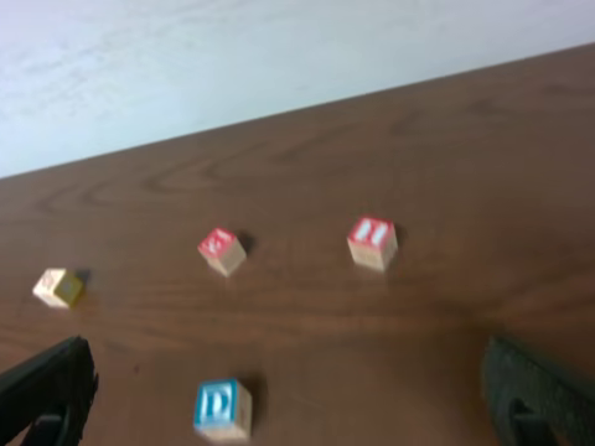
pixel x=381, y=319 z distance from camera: 314 mm.
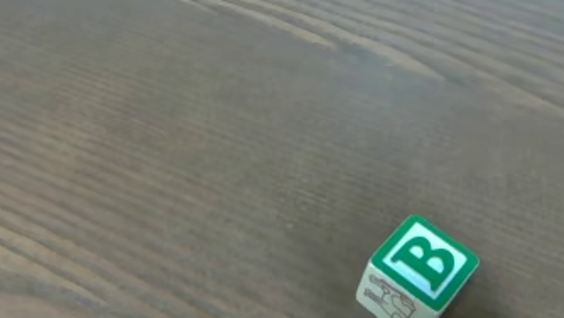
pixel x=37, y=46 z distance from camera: 296 mm.
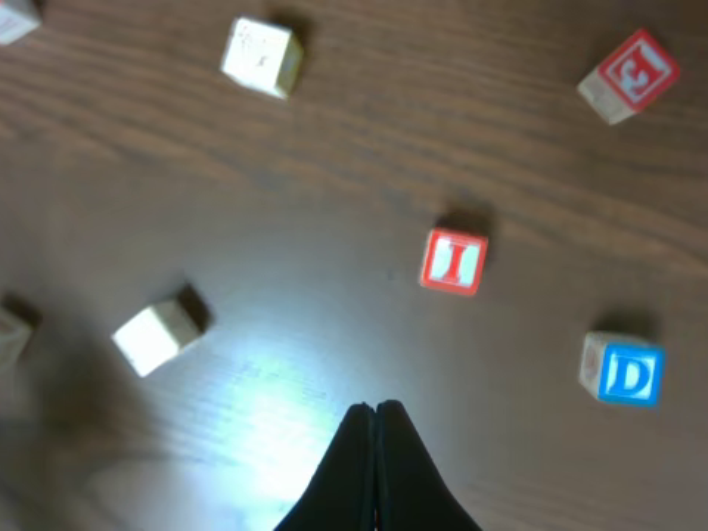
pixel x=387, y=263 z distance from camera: 285 mm.
